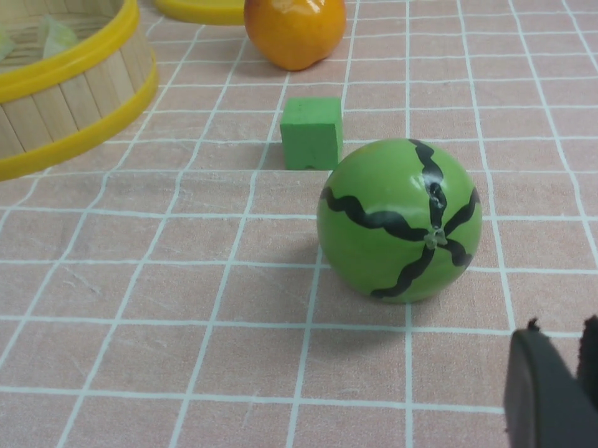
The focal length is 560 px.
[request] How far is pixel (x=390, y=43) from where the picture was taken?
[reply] approximately 48.1 centimeters
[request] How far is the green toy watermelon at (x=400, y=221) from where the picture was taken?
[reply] approximately 22.6 centimeters
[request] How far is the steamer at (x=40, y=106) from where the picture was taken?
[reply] approximately 37.3 centimeters
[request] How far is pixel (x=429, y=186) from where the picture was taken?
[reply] approximately 22.7 centimeters
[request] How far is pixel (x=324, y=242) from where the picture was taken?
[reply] approximately 25.4 centimeters
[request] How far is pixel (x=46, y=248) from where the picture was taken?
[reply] approximately 33.5 centimeters
